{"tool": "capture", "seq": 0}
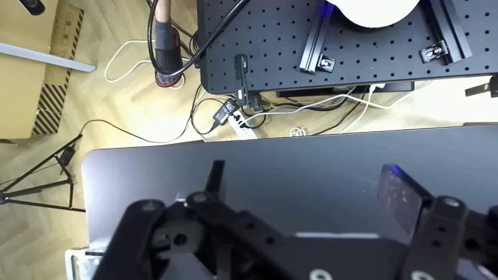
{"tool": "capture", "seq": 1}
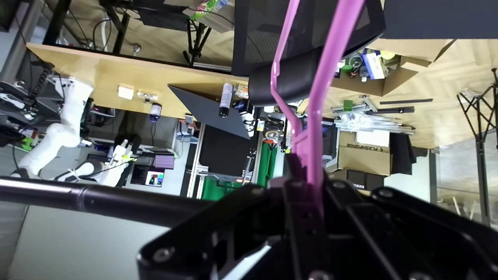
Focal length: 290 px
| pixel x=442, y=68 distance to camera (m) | 2.34 |
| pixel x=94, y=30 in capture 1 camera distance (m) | 2.34 |
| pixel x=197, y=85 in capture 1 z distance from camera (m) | 1.58 |
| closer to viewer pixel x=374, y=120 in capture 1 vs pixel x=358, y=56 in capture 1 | pixel x=358, y=56 in capture 1 |
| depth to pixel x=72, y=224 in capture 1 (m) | 3.76 |
